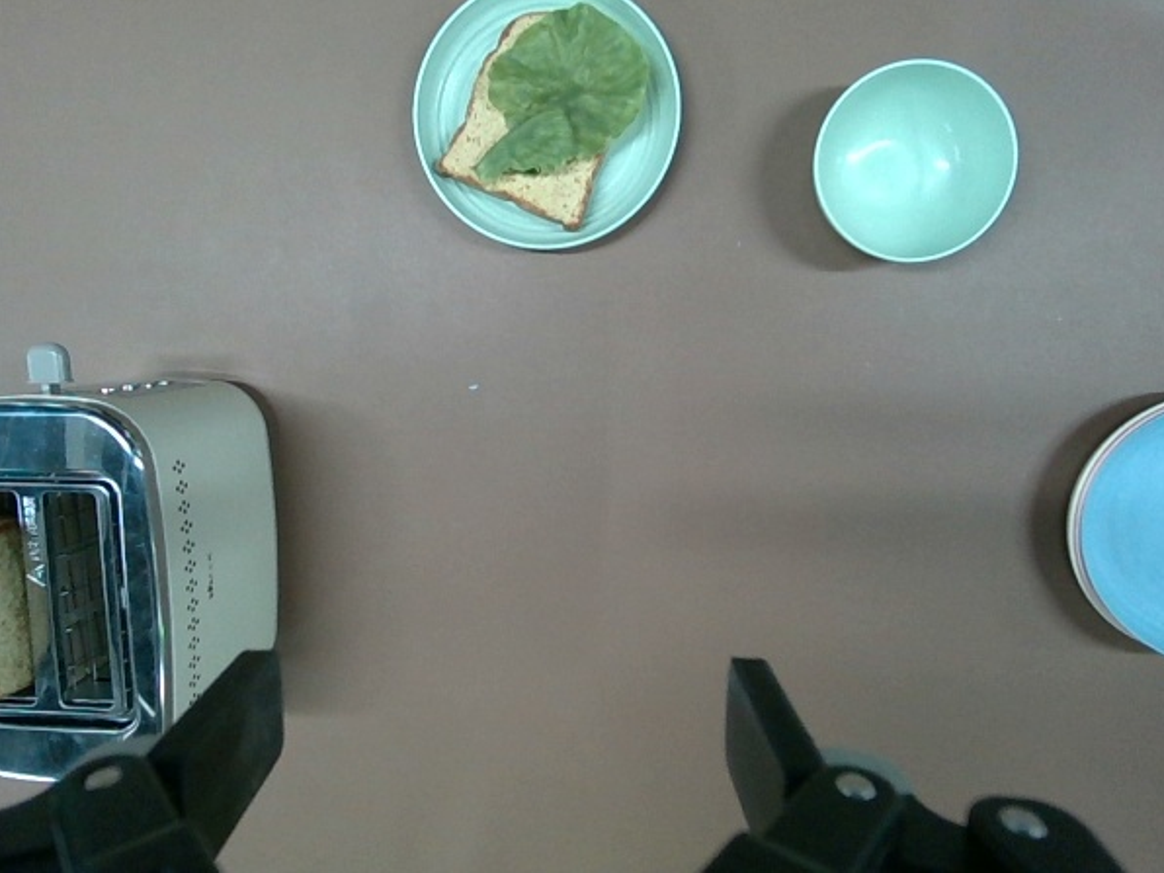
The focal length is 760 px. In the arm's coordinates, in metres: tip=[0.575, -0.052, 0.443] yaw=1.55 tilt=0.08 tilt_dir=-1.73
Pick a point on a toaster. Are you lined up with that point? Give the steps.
Toaster: at (137, 487)
Spot straight below the gripper: (587, 447)
Error right in the picture ≈ -0.265 m
Error up in the picture ≈ -0.001 m
Picture right, in the arm's axes = (cos(yaw), sin(yaw)) = (cos(1.55), sin(1.55)) = (0.021, 1.000)
Picture up, in the arm's axes = (-sin(yaw), cos(yaw)) = (-1.000, 0.021)
Move = error right × picture right + error up × picture up = -0.265 × (0.021, 1.000) + (-0.001) × (-1.000, 0.021) = (-0.005, -0.265) m
New position = tip + move = (0.575, -0.052) + (-0.005, -0.265) = (0.570, -0.317) m
Distance to move = √((-0.005)² + (-0.265)²) = 0.265 m
Lined up (within 0.02 m)? 0.265 ≥ 0.02, so no
